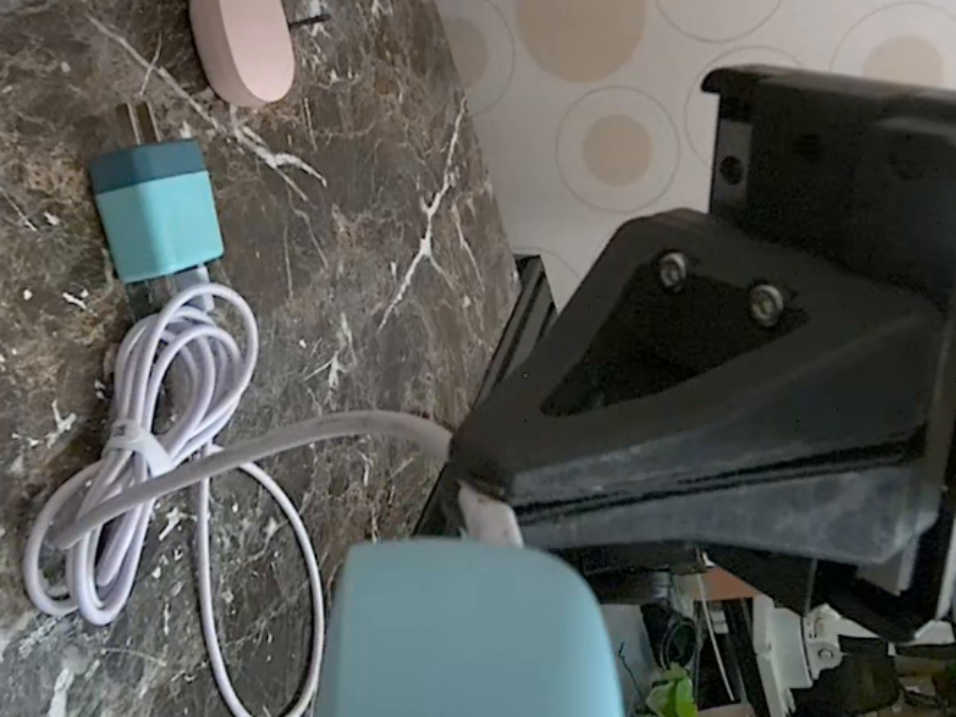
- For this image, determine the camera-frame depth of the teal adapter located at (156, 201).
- Approx. 35.0 cm.
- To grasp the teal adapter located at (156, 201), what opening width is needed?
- Approx. 4.1 cm.
